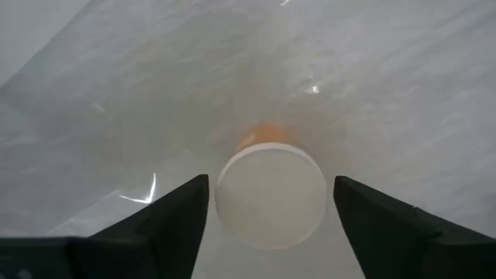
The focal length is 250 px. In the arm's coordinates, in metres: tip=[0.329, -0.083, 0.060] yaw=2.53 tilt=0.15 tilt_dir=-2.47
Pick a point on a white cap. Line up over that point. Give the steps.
White cap: pixel (270, 203)
Where the gripper would land: (272, 181)
Gap right in the image ≈ -0.001 m
Gap up in the image ≈ -0.011 m
Image right, in the arm's axes = (cos(yaw), sin(yaw)) = (cos(2.53), sin(2.53)) = (-0.819, 0.574)
Image up, in the arm's axes = (-sin(yaw), cos(yaw)) = (-0.574, -0.819)
Move = gap right * image right + gap up * image up = -0.001 * (-0.819, 0.574) + (-0.011) * (-0.574, -0.819) = (0.007, 0.008) m
New position = tip + move = (0.329, -0.083) + (0.007, 0.008) = (0.336, -0.075) m
Length of the move = sqrt(0.007^2 + 0.008^2) = 0.011 m
Lined up before moving (within 0.02 m)? 0.011 < 0.02, so yes
